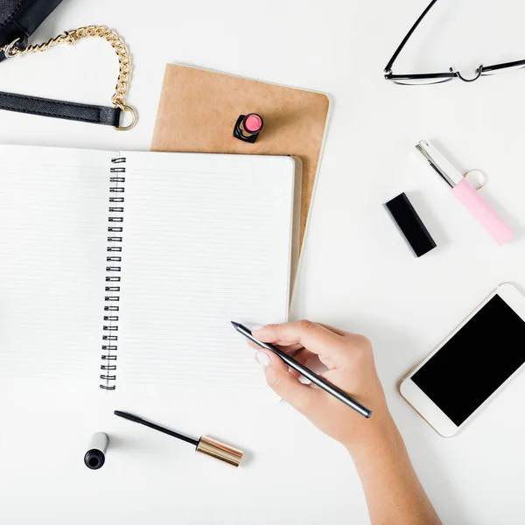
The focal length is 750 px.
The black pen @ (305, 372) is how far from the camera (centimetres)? Around 63 cm.
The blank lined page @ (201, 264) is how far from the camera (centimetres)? Around 68 cm.
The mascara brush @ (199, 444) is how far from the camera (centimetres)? Around 68 cm.
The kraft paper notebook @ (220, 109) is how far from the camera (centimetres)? Around 67 cm.
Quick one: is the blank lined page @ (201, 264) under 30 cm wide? Yes
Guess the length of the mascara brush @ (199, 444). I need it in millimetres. Around 122 mm, longest side.
